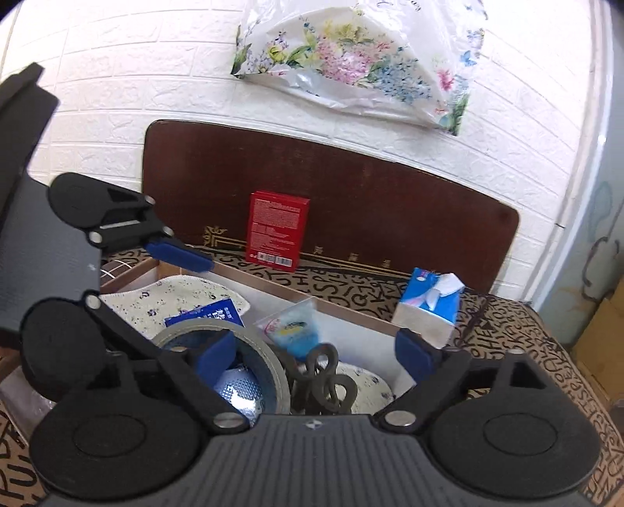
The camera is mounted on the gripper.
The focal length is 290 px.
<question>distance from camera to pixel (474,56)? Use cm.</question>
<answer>35.0 cm</answer>
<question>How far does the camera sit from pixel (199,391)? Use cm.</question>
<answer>6.5 cm</answer>
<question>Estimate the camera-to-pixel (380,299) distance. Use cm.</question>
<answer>46.9 cm</answer>
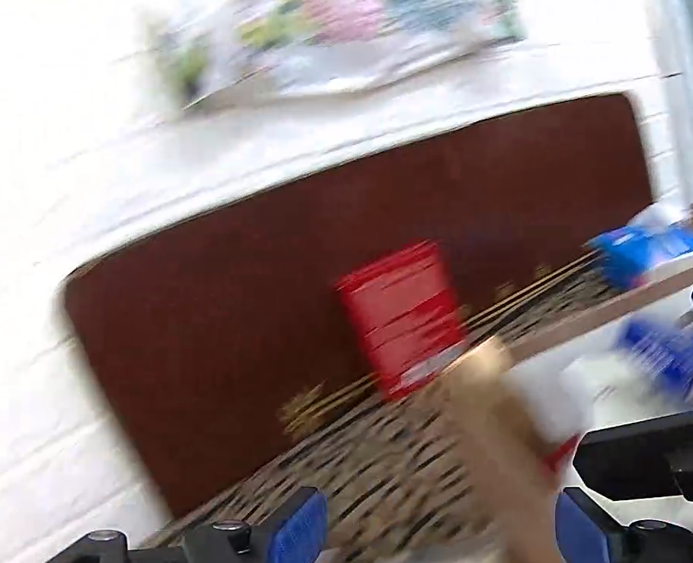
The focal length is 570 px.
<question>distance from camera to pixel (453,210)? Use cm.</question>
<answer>58.3 cm</answer>
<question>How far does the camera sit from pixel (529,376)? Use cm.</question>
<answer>27.5 cm</answer>
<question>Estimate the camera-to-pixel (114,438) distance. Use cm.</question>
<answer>43.6 cm</answer>
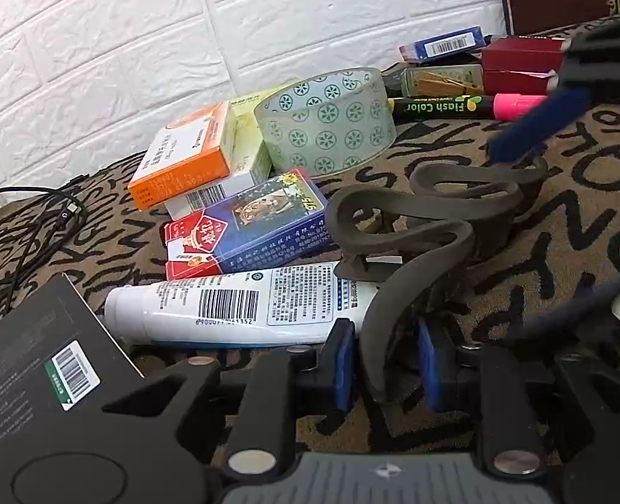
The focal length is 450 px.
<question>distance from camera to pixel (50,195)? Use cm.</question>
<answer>42.7 cm</answer>
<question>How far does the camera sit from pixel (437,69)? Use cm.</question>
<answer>30.5 cm</answer>
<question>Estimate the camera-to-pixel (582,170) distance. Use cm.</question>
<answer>19.5 cm</answer>
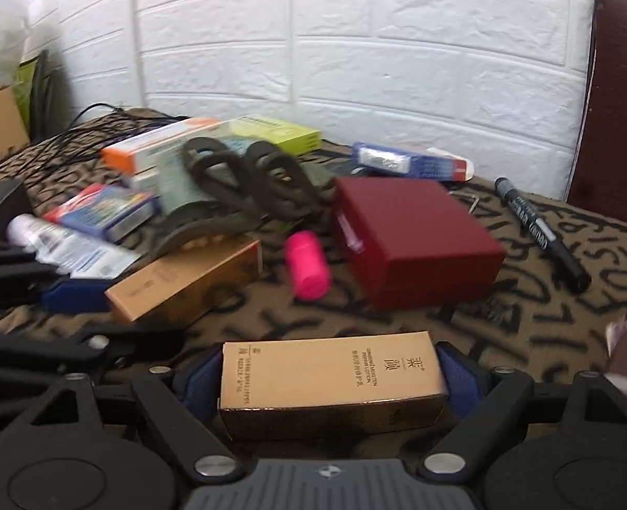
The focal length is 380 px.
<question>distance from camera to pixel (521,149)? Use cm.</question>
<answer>28.7 cm</answer>
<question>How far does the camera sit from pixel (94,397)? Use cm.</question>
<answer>7.4 cm</answer>
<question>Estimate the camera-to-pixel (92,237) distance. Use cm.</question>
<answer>21.9 cm</answer>
